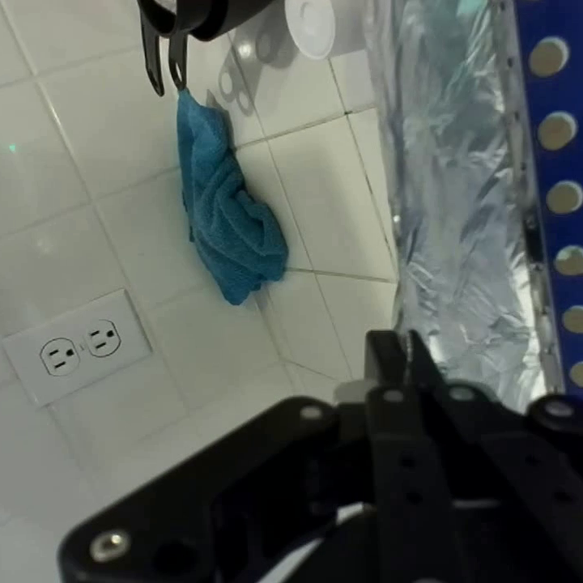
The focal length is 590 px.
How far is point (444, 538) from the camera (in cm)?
7.8
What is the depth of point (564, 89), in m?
0.178
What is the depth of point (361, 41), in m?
0.279
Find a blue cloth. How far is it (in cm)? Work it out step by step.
Pixel: (234, 227)
Edges: (177, 119), (261, 284)
Apparent size = sqrt((261 - 177)^2 + (284 - 119)^2) = 185 px
Real size ≈ 16.8 cm
Depth = focal length * real size / apparent size = 590 * 16.8 / 185 = 53.6 cm
